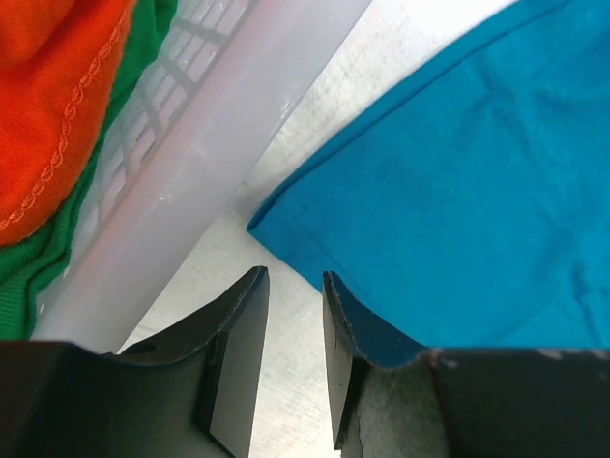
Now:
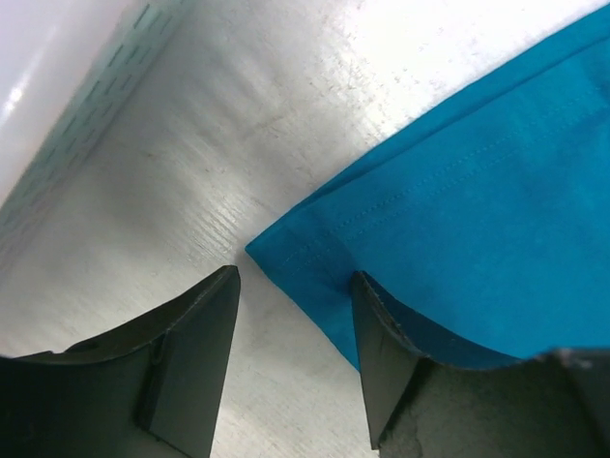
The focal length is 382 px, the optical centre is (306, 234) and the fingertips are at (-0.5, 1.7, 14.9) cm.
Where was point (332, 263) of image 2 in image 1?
[312, 227]
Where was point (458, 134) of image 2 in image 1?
[397, 118]
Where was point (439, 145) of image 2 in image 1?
[383, 128]
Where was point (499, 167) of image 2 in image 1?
[425, 141]
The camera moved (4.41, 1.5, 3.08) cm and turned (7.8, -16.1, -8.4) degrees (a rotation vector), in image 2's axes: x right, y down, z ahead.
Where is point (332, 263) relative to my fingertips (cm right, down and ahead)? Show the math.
In image 1: (312, 227)
Lens distortion: small
Corrected for the turn = (312, 227) rotated by (-7.8, 16.1, 8.4) degrees = (420, 289)
Disparity in x = 420 - 332 = 88 px
Pixels from centre = 420 - 306 = 114 px
Depth = (focal length * move right - pixels from centre * move ahead) / disparity = (382 * 4.41 - 114 * 3.08) / 88 = (1684.62 - 351.12) / 88 = 1333.5 / 88 = 15.2 cm
Right of the camera = (x - centre x) * depth / focal length = (332 - 306) * 15.2 / 382 = 1.0 cm
Down from the camera = (y - centre y) * depth / focal length = (263 - 234) * 15.2 / 382 = 1.2 cm
From the fingertips = (right, down, depth) - fingertips = (1.0, 1.2, 15.2) - (-0.5, 1.7, 14.9) = (1.5, -0.5, 0.3) cm
Between the fingers? maybe
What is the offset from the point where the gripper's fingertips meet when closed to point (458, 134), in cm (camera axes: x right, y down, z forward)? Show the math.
In image 1: (397, 118)
Lens distortion: small
Corrected for the turn = (397, 118) rotated by (-7.8, 16.1, 8.4) degrees = (531, 187)
Disparity in x = 531 - 458 = 73 px
Pixels from centre = 531 - 306 = 225 px
Depth = (focal length * move right - pixels from centre * move ahead) / disparity = (382 * 4.41 - 225 * 3.08) / 73 = (1684.62 - 693) / 73 = 991.62 / 73 = 13.6 cm
Right of the camera = (x - centre x) * depth / focal length = (458 - 306) * 13.6 / 382 = 5.4 cm
Down from the camera = (y - centre y) * depth / focal length = (134 - 234) * 13.6 / 382 = -3.6 cm
From the fingertips = (right, down, depth) - fingertips = (5.4, -3.6, 13.6) - (-0.5, 1.7, 14.9) = (5.9, -5.3, -1.3) cm
Between the fingers? no
